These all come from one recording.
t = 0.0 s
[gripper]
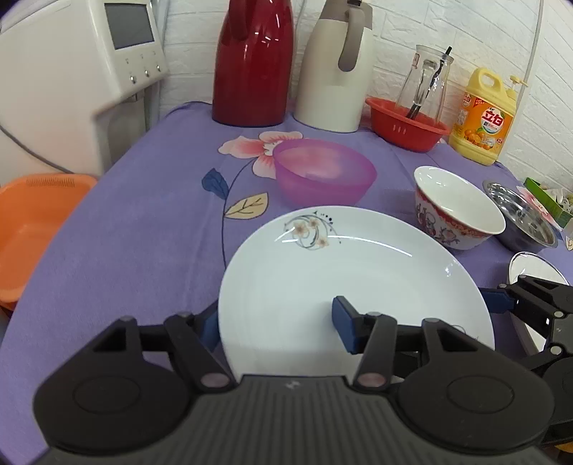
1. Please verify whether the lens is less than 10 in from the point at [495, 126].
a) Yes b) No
b
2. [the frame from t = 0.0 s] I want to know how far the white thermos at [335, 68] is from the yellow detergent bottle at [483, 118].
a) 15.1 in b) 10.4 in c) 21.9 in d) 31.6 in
a
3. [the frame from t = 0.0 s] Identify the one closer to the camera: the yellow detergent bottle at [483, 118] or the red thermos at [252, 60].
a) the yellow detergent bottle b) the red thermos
b
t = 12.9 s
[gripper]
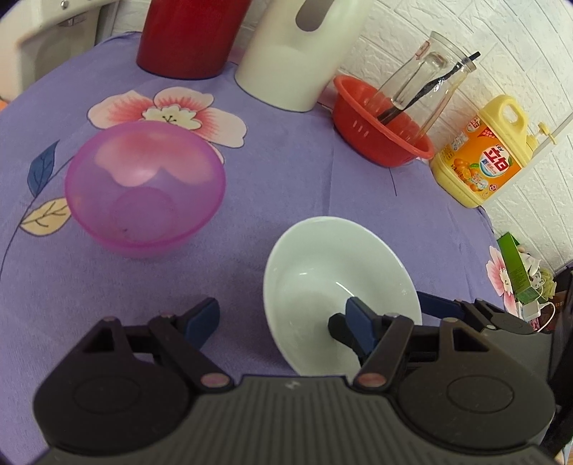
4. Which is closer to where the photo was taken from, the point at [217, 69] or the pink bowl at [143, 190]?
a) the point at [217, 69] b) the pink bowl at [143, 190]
b
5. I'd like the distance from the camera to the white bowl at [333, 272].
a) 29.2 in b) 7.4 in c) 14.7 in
b
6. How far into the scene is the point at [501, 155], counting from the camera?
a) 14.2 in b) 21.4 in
a
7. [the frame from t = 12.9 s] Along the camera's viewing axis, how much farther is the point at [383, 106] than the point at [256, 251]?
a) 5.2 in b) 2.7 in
a
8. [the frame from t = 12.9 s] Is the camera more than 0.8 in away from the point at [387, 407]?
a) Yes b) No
a
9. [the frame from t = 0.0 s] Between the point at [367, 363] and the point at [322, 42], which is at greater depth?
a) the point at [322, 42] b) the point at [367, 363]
a
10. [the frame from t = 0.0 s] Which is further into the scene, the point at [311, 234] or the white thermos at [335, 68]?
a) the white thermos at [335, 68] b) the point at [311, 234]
a
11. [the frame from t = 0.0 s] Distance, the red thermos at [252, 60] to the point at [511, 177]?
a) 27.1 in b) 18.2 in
a
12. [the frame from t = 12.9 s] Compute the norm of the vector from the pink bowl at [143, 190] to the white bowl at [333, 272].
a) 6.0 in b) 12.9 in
a
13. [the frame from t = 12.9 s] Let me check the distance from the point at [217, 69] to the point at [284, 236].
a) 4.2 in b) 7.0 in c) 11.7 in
c
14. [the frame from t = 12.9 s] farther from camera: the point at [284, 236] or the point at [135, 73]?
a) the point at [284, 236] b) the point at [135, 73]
b
